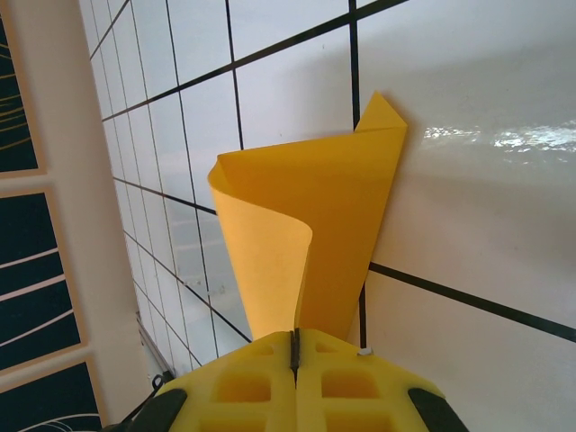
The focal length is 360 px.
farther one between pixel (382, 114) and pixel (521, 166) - Pixel (382, 114)
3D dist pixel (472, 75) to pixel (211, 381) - 0.11 m
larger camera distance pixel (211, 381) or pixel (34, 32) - Pixel (34, 32)
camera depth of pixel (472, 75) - 0.10 m
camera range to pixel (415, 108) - 0.12 m
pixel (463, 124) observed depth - 0.11 m
